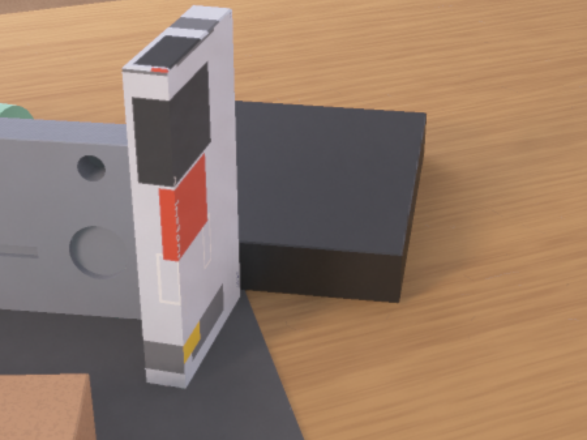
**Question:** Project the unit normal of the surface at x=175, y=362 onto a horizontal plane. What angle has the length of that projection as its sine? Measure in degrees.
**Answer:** 90

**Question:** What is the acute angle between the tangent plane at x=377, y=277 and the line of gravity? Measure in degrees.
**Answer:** 0

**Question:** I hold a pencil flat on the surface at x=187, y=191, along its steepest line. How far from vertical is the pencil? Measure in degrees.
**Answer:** 0

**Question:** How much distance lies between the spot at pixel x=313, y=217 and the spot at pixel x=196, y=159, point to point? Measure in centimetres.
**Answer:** 12

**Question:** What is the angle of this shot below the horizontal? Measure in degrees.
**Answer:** 27

